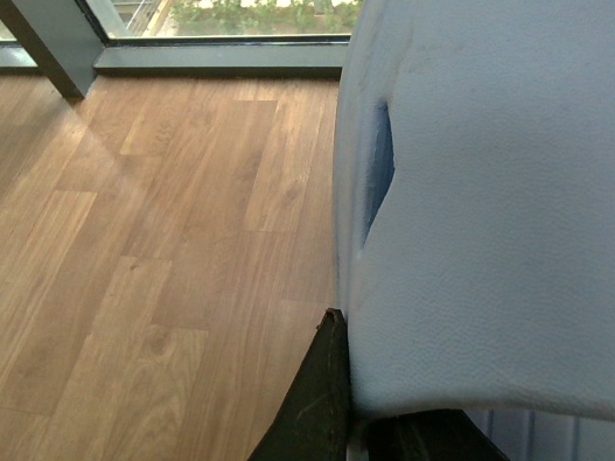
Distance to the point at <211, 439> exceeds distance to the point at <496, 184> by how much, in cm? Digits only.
54.7
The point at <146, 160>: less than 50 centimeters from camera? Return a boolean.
false
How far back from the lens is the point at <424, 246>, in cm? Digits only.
7.2
